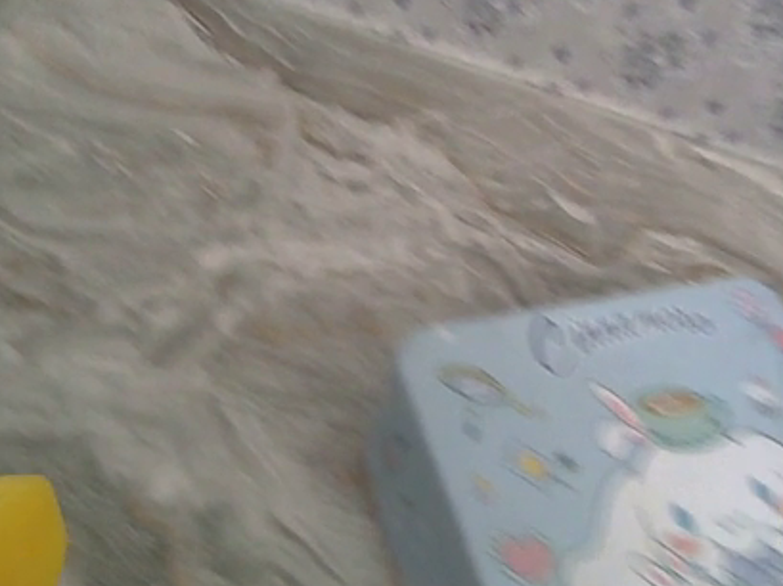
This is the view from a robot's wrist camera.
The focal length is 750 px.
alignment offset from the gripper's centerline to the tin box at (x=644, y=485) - Right: 6.7 cm; down: 10.1 cm.
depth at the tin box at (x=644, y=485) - 23.6 cm.
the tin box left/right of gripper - Right.
